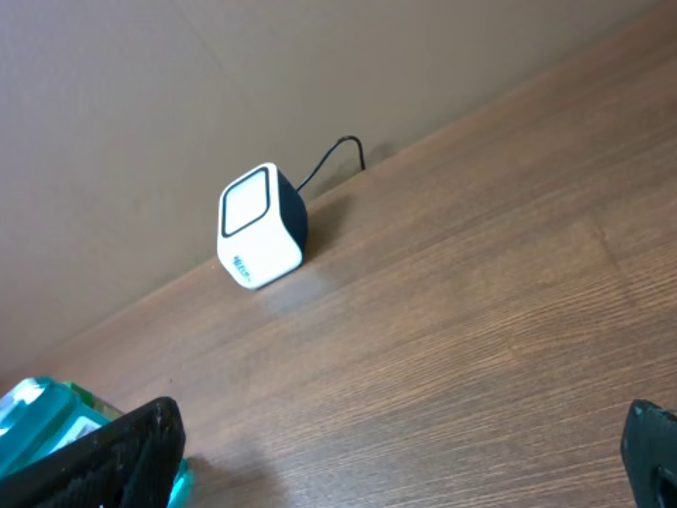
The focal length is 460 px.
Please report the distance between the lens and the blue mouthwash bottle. 27.9 centimetres.
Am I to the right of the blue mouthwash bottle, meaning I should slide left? Yes.
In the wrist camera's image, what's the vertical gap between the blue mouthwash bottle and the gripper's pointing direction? Down 14.4 centimetres.
